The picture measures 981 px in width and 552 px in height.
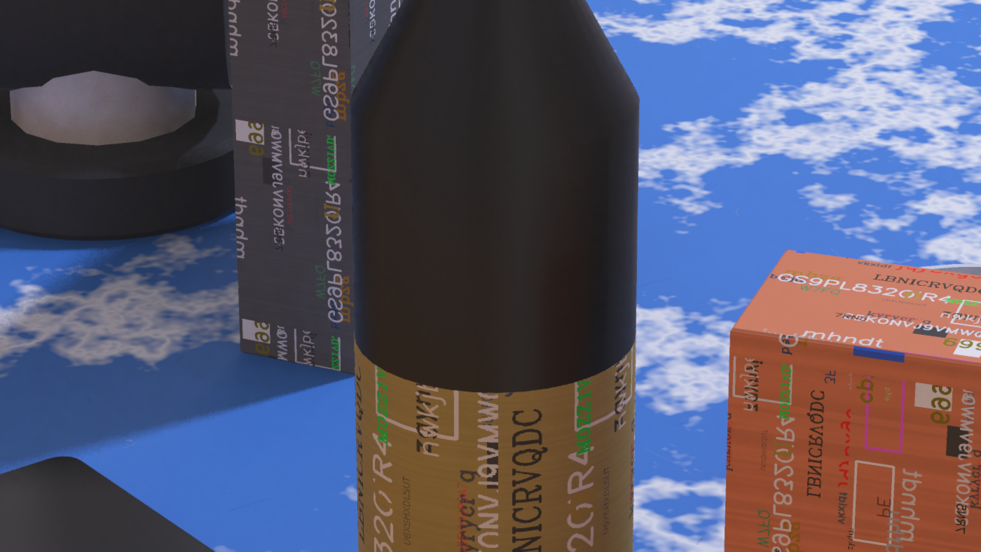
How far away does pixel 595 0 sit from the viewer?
1.861 metres

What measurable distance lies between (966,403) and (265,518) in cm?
42.7

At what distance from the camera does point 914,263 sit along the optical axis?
154.8 centimetres

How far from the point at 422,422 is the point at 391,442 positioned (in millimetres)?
17

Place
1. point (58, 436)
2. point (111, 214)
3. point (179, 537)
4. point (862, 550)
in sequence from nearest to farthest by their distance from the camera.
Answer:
1. point (862, 550)
2. point (179, 537)
3. point (58, 436)
4. point (111, 214)

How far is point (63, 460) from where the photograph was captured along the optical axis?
4.457 ft

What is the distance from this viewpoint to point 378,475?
110.7 centimetres

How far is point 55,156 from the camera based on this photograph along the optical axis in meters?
1.570

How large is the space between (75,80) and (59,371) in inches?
6.87

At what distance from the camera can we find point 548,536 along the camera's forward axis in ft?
3.601

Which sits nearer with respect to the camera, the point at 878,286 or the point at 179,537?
the point at 878,286

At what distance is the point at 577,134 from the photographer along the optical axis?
1050 millimetres

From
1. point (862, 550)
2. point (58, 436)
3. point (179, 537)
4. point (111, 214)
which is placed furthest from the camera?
point (111, 214)

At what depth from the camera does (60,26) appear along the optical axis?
1.548 metres

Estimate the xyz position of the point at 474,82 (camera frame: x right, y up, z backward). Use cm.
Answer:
(-0.5, 5.7, -104.5)

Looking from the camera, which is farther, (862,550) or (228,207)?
(228,207)

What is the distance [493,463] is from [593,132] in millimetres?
108

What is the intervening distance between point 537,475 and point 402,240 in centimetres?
8.5

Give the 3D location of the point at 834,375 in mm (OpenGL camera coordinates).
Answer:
(94, -27, -977)

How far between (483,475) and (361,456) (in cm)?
5.0

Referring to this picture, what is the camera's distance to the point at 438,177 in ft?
3.444

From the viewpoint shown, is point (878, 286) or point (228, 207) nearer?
point (878, 286)

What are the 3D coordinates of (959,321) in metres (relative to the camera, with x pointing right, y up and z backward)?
(0.130, -0.013, -0.986)
